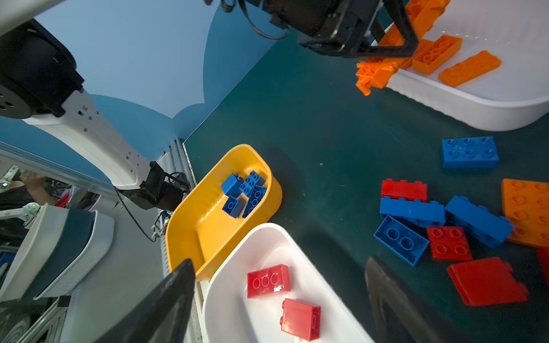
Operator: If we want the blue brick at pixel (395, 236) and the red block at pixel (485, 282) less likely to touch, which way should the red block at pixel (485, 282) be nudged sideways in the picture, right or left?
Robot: right
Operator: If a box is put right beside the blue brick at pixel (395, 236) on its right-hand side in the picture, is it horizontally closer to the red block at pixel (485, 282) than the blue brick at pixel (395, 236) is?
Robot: yes
